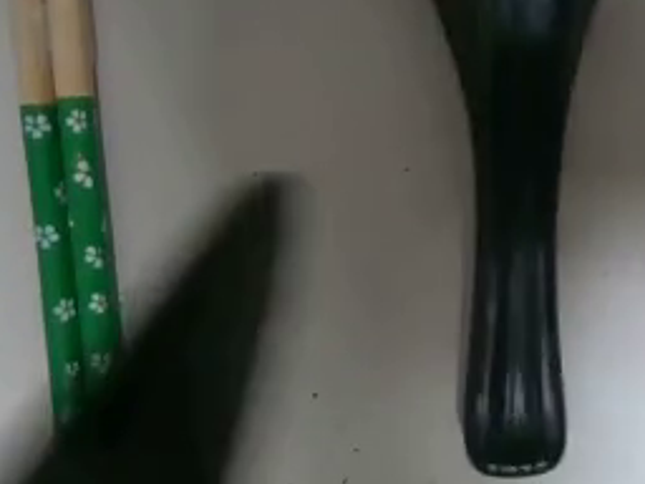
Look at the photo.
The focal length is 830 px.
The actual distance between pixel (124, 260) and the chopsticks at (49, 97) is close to 4.1 cm.
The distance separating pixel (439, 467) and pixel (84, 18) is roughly 13.8 cm.
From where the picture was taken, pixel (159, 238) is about 21.1 cm away.
